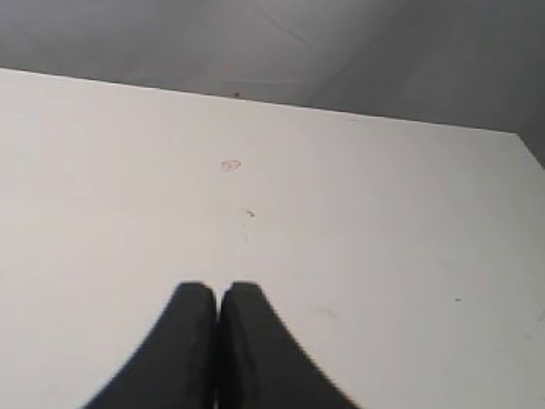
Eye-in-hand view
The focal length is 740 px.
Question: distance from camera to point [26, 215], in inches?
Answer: 19.1

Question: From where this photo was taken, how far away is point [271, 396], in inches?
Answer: 3.2

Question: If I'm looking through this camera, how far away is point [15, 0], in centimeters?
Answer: 93.7

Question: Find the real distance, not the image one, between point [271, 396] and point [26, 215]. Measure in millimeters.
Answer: 434

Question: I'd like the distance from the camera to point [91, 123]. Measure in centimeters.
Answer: 61.4

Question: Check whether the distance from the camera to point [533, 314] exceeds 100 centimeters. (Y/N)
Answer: N.

